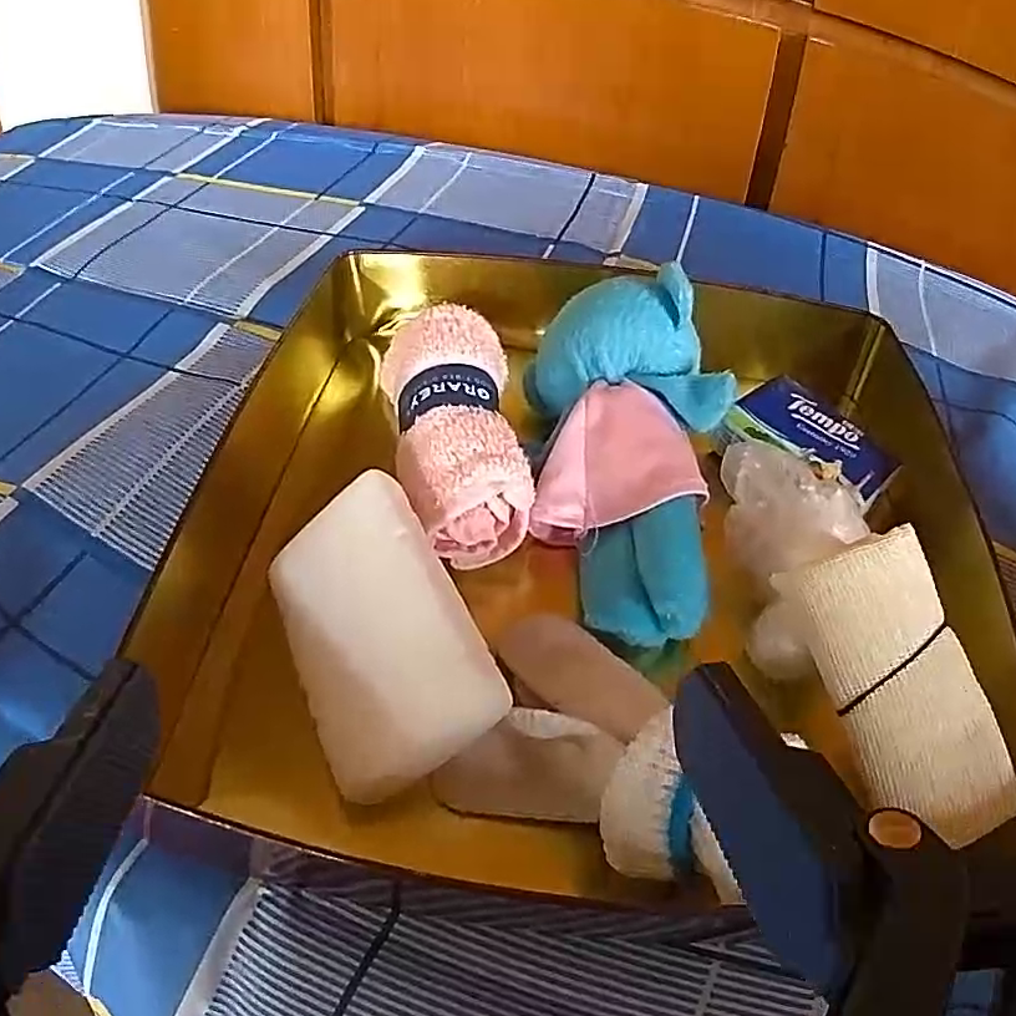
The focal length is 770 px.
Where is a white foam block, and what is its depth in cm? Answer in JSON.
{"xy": [397, 669], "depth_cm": 21.0}
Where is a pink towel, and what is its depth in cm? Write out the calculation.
Location: (460, 461)
Edges: (396, 449), (508, 424)
Apparent size = √((508 − 396)² + (449 − 424)²) = 115 px
True size ≈ 4.1 cm
Depth = focal length × true size / apparent size = 770 × 4.1 / 115 = 27.5 cm
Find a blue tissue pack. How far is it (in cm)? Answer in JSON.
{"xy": [785, 416], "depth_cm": 29.4}
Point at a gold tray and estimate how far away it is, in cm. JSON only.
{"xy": [238, 748], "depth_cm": 22.6}
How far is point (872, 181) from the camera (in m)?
0.46
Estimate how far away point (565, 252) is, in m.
0.45
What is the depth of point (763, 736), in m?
0.09
